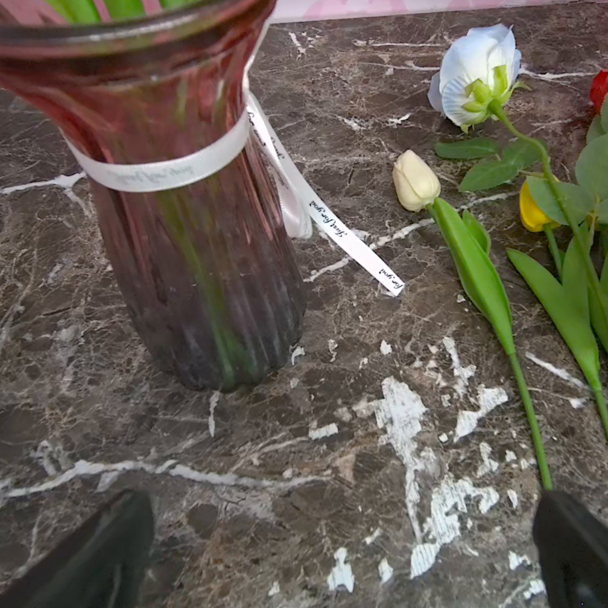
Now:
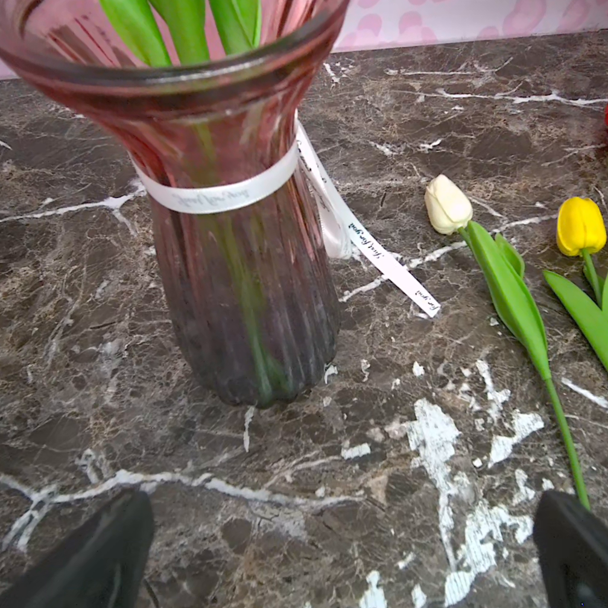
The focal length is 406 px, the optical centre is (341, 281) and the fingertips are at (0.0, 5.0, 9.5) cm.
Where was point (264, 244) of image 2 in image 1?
[216, 224]
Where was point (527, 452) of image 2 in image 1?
[492, 426]
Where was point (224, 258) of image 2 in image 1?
[174, 239]
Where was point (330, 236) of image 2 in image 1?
[290, 215]
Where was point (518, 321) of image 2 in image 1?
[483, 297]
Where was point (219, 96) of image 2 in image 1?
[145, 59]
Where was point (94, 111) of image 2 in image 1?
out of view
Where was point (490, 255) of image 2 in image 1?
[456, 232]
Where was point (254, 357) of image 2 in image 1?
[215, 341]
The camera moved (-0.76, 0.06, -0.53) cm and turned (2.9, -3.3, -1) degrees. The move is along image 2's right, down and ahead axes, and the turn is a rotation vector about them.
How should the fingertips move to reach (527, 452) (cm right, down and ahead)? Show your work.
In image 1: (492, 426)
Lens distortion: small
With the camera's turn undone = (492, 426) rotated by (-2.9, 3.3, 1) degrees = (520, 456)
Parallax in x = 520 - 527 = -7 px, too small to triangulate
Depth by eye ≈ 25.7 cm
Right of the camera ≈ 11.8 cm
Down from the camera ≈ 10.2 cm
Offset = (right, down, depth) - fingertips = (11.8, 10.2, 25.7) - (0.0, 5.0, 9.5) = (11.8, 5.2, 16.2) cm
If I closed now, would that point be between the fingertips? no
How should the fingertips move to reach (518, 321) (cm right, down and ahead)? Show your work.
In image 1: (483, 297)
Lens distortion: small
With the camera's turn undone = (483, 297) rotated by (-2.9, 3.3, 1) degrees = (510, 321)
Parallax in x = 510 - 518 = -8 px, too small to triangulate
Depth by eye ≈ 28.5 cm
Right of the camera ≈ 12.5 cm
Down from the camera ≈ 2.6 cm
Offset = (right, down, depth) - fingertips = (12.5, 2.6, 28.5) - (0.0, 5.0, 9.5) = (12.5, -2.4, 19.0) cm
If I closed now, would that point be between the fingertips? no
